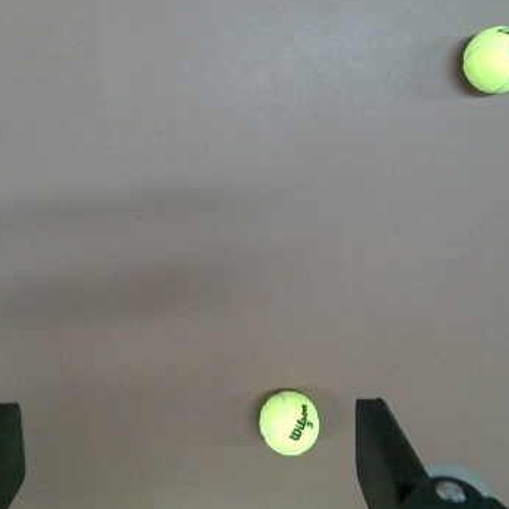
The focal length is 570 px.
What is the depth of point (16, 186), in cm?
63.7
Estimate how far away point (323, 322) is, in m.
0.657
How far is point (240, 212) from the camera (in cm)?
63.7
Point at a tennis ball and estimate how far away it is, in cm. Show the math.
Position in the image: (288, 421)
Opposite edges: (288, 389), (288, 455)
Size in the image = 455 − 389 = 66 px
True size ≈ 7.0 cm
Depth = focal length × true size / size in the image = 570 × 7.0 / 66 = 60.5 cm
